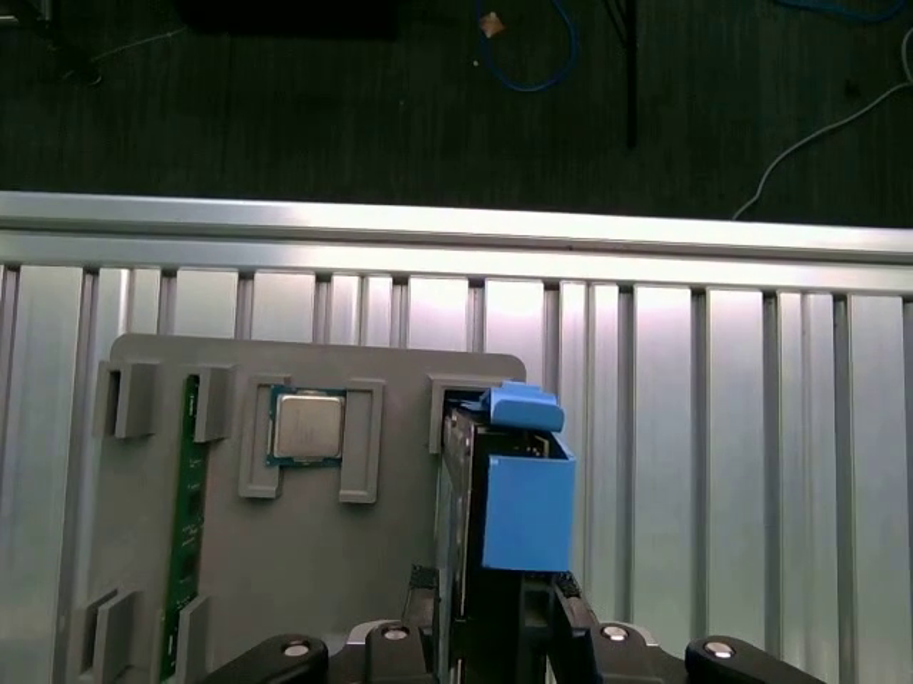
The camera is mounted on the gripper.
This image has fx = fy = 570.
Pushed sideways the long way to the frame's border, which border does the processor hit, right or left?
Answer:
Right
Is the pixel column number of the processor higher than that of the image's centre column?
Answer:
No
